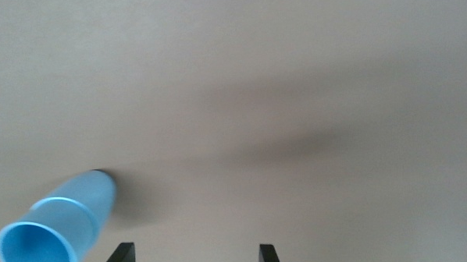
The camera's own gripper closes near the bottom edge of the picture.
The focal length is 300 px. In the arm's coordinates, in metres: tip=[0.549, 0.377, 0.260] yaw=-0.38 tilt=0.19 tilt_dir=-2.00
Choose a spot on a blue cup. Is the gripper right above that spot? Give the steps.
Blue cup: pixel (42, 248)
Going straight down, the gripper lands at: (210, 134)
Error right in the image: about -0.182 m
Error up in the image: about -0.094 m
Image right, in the arm's axes = (cos(yaw), sin(yaw)) = (cos(-0.38), sin(-0.38)) = (0.929, -0.371)
Image up, in the arm's axes = (-sin(yaw), cos(yaw)) = (0.371, 0.929)
Move = error right * image right + error up * image up = -0.182 * (0.929, -0.371) + (-0.094) * (0.371, 0.929) = (-0.204, -0.020) m
Goal = tip + move = (0.549, 0.377) + (-0.204, -0.020) = (0.345, 0.357) m
Length of the move = sqrt((-0.204)^2 + (-0.020)^2) = 0.205 m
Lined up (within 0.02 m)? 0.205 >= 0.02, so no
